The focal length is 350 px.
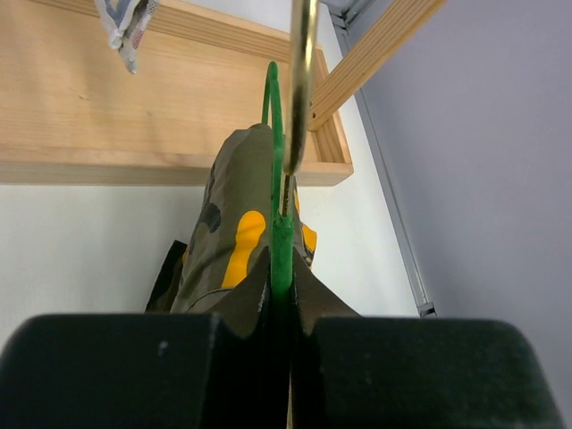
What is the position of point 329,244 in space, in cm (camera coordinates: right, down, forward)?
(6.3, 4.2, 52.3)

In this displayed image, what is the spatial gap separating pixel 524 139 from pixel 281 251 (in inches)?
22.51

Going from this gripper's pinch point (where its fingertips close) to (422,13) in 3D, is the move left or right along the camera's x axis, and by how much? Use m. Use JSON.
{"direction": "right", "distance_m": 0.153}

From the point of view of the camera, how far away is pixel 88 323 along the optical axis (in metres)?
0.03

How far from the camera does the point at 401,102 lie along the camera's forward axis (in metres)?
0.70

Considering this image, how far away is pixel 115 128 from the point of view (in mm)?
403

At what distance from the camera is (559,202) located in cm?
50.2

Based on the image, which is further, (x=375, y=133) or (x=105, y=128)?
(x=375, y=133)

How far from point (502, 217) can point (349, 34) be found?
51.6 centimetres

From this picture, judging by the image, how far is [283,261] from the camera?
0.11 metres

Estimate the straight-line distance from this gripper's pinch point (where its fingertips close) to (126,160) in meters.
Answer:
0.27

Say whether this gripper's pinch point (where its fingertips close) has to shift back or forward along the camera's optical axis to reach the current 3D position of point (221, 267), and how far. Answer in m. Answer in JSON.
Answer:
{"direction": "forward", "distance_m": 0.066}

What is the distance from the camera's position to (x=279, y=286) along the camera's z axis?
108 mm

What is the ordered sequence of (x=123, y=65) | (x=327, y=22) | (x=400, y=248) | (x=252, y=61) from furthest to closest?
(x=327, y=22)
(x=400, y=248)
(x=252, y=61)
(x=123, y=65)

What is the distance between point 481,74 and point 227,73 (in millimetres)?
416

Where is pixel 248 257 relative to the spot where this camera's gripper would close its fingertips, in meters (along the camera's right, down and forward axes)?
(-0.020, 0.007, 0.067)

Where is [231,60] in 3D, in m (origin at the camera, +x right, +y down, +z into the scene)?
(-0.085, -0.237, 0.530)

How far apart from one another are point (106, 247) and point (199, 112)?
0.21m

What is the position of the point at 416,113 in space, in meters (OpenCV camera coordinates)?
(0.252, -0.200, 0.676)

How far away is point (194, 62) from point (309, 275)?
0.47 metres

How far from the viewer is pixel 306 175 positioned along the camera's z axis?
489mm

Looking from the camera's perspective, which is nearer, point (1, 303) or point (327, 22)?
point (1, 303)

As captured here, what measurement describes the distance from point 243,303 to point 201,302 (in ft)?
0.41

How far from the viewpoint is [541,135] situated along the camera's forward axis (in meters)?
0.52

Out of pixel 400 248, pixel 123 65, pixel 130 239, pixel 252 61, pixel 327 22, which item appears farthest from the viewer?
pixel 327 22

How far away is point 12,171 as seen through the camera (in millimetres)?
314

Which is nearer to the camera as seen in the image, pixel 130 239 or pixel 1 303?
pixel 1 303
